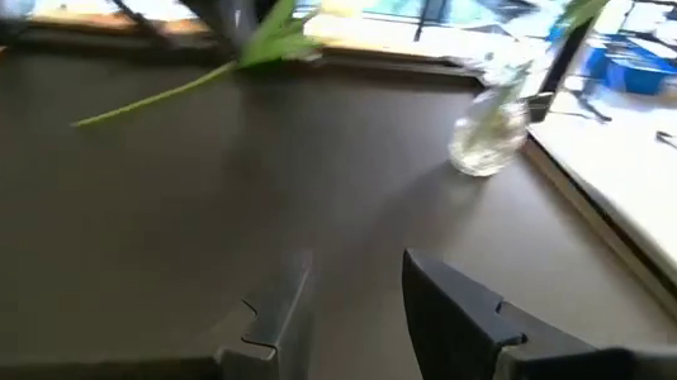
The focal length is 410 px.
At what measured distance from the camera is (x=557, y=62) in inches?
86.72

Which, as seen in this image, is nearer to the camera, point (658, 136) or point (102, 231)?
point (102, 231)

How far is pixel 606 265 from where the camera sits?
0.409 metres

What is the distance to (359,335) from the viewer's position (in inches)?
11.81

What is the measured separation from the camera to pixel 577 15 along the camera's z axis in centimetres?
36.6

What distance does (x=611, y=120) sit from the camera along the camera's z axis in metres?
2.769

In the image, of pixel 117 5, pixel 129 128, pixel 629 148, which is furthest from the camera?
pixel 629 148

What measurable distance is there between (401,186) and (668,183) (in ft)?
8.237

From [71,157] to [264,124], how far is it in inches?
8.12

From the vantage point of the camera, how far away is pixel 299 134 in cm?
49.5

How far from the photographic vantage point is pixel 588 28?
81.21 inches

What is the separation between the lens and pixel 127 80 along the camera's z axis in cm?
52.6

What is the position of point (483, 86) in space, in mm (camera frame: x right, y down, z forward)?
(241, -172, 689)

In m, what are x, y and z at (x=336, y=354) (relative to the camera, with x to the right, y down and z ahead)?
(-0.001, 0.115, 0.285)

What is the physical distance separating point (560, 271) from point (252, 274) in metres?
0.287

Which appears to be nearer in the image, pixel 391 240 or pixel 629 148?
pixel 391 240

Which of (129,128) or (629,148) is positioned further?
(629,148)

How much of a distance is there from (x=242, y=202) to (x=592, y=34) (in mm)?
2328

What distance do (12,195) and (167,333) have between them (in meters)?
0.202

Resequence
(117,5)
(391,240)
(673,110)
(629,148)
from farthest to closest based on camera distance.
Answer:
(673,110), (629,148), (117,5), (391,240)

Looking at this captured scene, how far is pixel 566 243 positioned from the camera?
0.423 m

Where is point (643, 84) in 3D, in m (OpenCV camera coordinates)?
(2.330, -0.809, 3.172)

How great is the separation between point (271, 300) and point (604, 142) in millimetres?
2941
